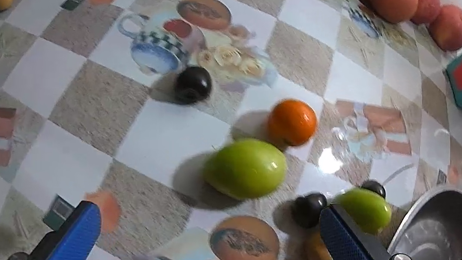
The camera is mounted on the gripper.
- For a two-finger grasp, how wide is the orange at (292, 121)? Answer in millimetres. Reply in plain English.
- Width-wise, the orange at (292, 121) comes in at 36 millimetres.
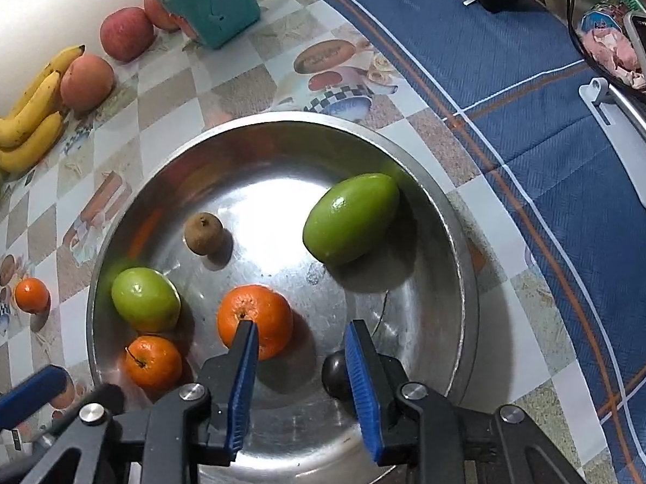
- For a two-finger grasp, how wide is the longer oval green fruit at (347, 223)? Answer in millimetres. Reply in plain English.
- Width-wise, the longer oval green fruit at (347, 223) comes in at 36 millimetres.
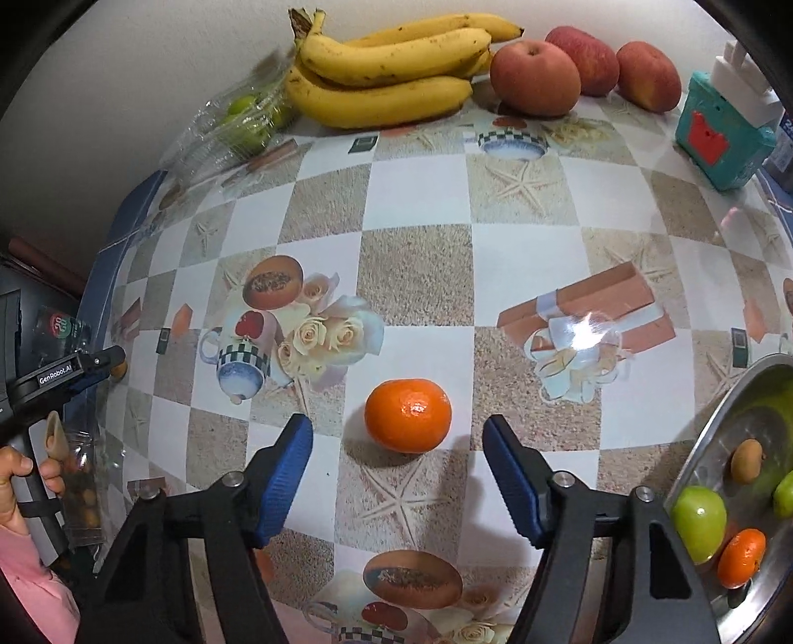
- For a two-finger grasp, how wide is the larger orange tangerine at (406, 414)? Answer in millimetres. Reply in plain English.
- Width-wise, the larger orange tangerine at (406, 414) comes in at 36 millimetres.
